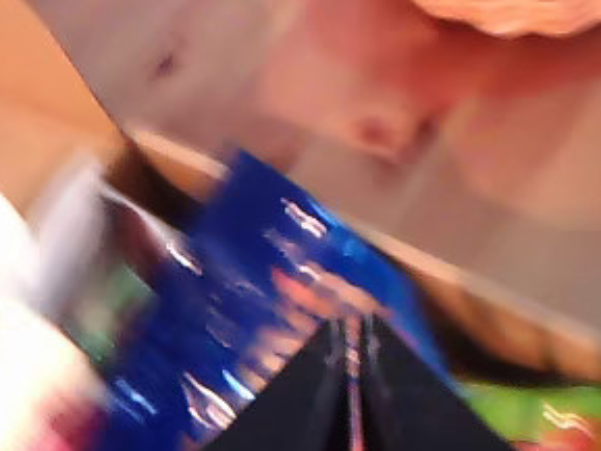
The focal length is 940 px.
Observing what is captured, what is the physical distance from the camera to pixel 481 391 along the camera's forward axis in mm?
266

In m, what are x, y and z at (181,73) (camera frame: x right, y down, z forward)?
(-0.055, -0.070, 0.433)

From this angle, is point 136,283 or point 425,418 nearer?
point 425,418

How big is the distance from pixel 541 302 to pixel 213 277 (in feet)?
0.411

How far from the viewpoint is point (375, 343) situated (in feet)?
0.398

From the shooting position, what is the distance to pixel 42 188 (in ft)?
1.077

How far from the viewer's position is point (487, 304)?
0.882 feet

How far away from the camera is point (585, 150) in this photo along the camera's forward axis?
1.172ft

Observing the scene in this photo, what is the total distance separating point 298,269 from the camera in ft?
0.888

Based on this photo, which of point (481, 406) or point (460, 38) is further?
point (460, 38)

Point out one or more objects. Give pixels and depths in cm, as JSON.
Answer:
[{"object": "blue bag", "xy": [244, 300], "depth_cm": 26.9}]

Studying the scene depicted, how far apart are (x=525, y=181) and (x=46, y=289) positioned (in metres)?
0.180

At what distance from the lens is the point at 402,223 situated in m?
0.362

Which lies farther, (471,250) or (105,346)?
(471,250)

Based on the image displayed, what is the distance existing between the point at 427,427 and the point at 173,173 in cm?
24.5

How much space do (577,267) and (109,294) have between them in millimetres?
162

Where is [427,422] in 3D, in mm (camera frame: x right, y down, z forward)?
(13, 20, 100)

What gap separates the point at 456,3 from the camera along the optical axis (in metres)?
0.360
